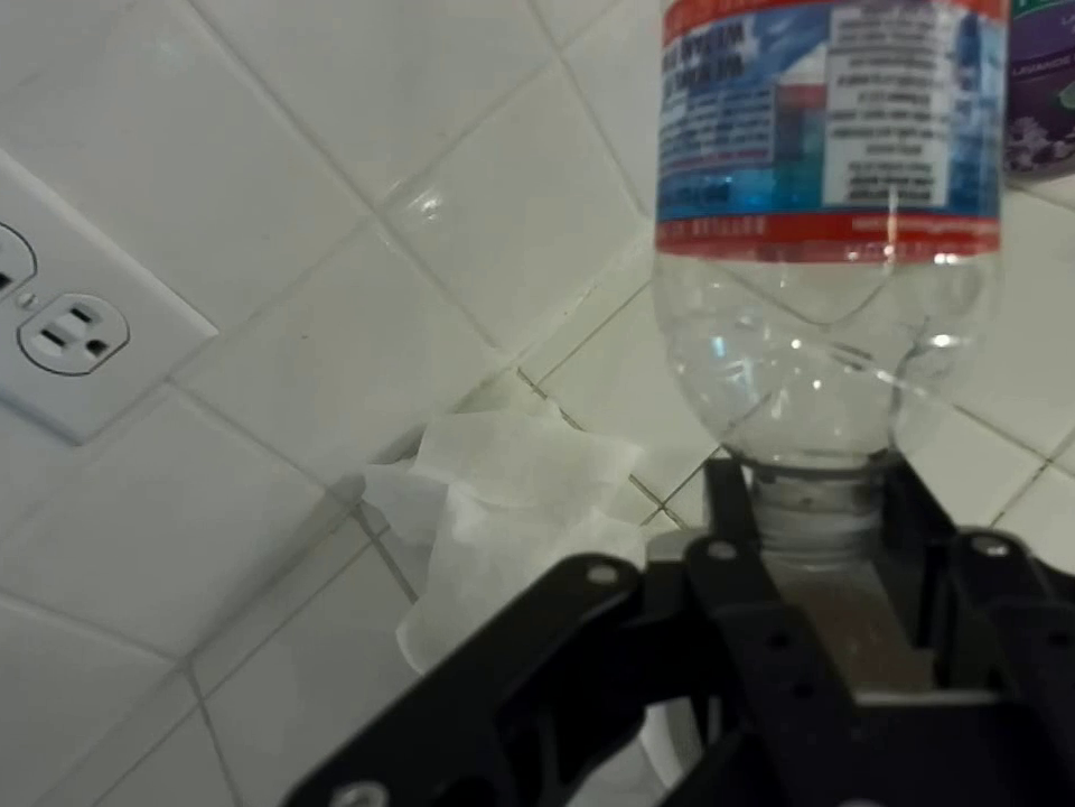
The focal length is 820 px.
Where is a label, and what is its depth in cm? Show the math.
Location: (831, 108)
Edge pixels: (661, 131), (1000, 131)
Size in the image = 1000 − 661 = 339 px
Real size ≈ 5.7 cm
Distance = focal length × real size / size in the image = 820 × 5.7 / 339 = 13.8 cm
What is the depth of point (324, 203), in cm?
33.4
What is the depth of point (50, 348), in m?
0.297
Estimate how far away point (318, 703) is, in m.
0.364
